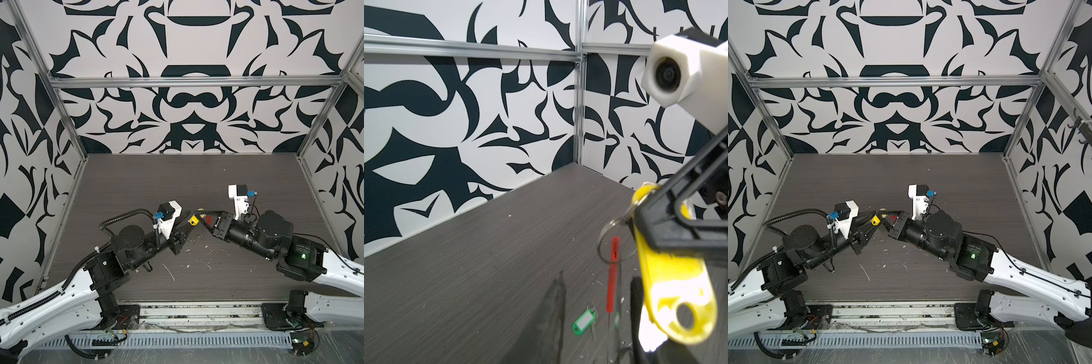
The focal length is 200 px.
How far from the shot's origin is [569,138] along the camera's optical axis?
0.926 meters

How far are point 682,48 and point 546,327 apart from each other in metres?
0.147

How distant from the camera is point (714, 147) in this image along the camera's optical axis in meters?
0.069

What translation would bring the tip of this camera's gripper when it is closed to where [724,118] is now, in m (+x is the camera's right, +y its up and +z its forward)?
(0.085, 0.084, 0.008)

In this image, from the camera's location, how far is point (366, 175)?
56.6 cm

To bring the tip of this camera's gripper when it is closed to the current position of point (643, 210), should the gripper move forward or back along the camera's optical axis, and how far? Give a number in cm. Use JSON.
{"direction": "back", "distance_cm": 2.7}

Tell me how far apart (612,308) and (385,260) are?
0.519 meters

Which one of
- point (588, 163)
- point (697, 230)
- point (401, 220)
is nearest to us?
point (697, 230)

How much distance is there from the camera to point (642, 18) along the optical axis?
0.562 m

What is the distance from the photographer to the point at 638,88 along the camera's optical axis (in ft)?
2.113

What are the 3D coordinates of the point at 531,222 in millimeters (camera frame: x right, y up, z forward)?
(-35, -110, 627)

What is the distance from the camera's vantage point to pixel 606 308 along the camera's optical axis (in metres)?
0.393

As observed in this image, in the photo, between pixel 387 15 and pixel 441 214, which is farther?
pixel 441 214

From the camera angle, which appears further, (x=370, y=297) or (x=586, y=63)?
(x=586, y=63)

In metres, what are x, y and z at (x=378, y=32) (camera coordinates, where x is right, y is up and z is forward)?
(-0.316, 0.275, 0.484)

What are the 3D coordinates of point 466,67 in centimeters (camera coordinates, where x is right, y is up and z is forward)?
(-19.9, 28.4, 59.3)

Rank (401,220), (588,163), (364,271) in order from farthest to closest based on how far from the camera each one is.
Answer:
1. (588,163)
2. (401,220)
3. (364,271)

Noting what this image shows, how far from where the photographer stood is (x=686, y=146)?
1.899 feet

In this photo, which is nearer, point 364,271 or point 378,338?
point 378,338

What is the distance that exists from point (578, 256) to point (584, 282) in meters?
0.069

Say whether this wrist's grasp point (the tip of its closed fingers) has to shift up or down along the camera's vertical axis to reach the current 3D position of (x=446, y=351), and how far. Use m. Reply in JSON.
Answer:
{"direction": "down", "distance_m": 0.208}

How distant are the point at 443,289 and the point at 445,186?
280 millimetres

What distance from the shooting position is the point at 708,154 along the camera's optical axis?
0.229ft

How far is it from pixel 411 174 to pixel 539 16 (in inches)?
21.92

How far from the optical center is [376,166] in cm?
57.0

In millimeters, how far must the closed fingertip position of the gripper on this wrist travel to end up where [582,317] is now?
352

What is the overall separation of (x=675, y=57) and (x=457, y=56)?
1.948ft
